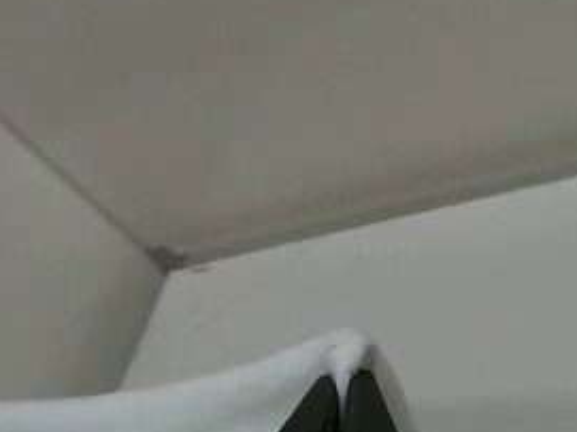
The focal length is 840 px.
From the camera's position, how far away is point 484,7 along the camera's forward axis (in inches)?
26.49

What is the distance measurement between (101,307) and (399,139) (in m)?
0.463

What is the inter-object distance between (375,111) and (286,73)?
9.1 centimetres

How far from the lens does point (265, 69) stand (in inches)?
31.65

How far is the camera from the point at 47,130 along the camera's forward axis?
984 millimetres

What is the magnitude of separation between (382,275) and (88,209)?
0.445 meters

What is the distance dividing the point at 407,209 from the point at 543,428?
32.0 centimetres

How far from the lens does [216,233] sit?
3.445 ft

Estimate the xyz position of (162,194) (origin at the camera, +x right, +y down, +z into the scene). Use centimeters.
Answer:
(-14.6, -2.4, 101.8)

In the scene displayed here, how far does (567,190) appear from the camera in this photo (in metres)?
0.734

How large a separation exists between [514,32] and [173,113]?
1.220 feet

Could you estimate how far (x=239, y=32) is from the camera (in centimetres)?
77.7

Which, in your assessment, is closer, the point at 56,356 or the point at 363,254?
the point at 363,254

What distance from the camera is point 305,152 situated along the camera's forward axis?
2.880 feet

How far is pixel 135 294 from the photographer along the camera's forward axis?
1.120m

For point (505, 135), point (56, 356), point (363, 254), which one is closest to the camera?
point (505, 135)

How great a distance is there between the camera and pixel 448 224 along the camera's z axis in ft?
2.639

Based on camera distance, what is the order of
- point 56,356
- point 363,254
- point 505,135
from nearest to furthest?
point 505,135, point 363,254, point 56,356

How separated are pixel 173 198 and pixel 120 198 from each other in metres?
0.076

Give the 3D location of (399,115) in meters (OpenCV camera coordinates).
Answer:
(0.106, -0.094, 0.798)

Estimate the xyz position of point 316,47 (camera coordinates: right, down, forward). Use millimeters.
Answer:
(26, -149, 762)

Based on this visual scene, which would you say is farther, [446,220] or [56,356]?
[56,356]
